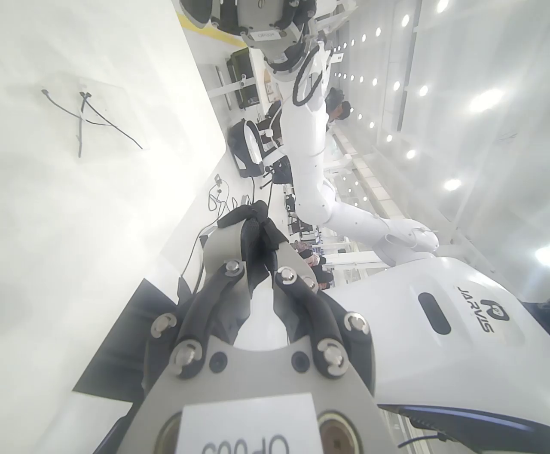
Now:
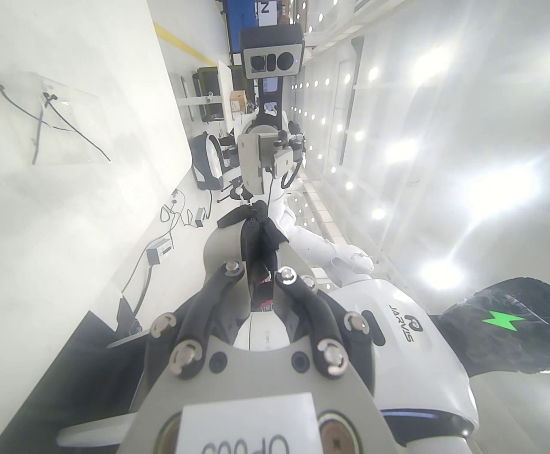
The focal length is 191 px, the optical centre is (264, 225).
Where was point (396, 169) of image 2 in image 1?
[478, 124]
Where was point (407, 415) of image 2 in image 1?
[481, 419]
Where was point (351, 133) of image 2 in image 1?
[412, 89]
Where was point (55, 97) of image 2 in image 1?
[89, 95]
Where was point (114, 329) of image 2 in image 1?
[175, 303]
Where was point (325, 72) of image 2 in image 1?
[376, 20]
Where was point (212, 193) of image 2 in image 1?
[254, 179]
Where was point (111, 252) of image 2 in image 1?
[154, 233]
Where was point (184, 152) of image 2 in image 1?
[217, 137]
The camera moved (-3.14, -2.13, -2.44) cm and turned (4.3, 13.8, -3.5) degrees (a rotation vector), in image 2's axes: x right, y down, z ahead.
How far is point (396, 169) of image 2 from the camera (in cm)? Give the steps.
Match in image 1: (478, 124)
Lens distortion: small
Without the rotation = (478, 124) rotated by (-4.3, -13.8, 3.5) degrees = (395, 168)
Parallax in x = 395 - 396 = -1 px, too small to triangulate
Estimated depth ≈ 426.7 cm
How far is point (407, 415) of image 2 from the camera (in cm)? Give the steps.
Match in image 1: (481, 419)
Lens distortion: small
Without the rotation = (481, 419) rotated by (-4.3, -13.8, 3.5) degrees = (398, 417)
Parallax in x = 398 - 407 = -9 px, too small to triangulate
Estimated depth ≈ 32.2 cm
